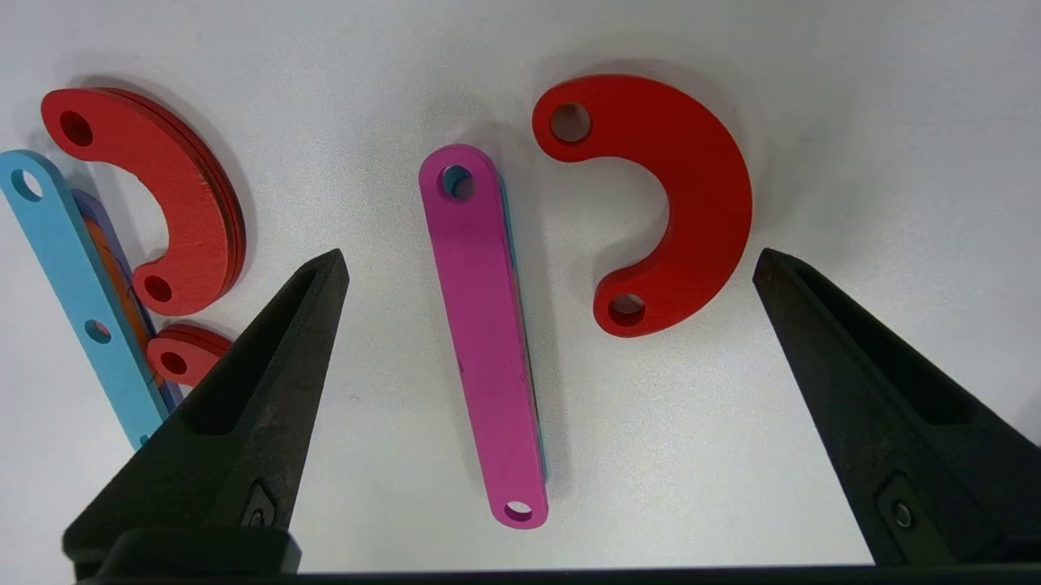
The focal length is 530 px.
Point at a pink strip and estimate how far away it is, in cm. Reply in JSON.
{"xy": [464, 220], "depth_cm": 13.4}
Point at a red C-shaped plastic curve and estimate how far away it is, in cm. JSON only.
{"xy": [110, 127], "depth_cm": 14.3}
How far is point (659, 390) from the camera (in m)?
0.157
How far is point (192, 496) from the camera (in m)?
0.066
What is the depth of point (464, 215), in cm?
13.3
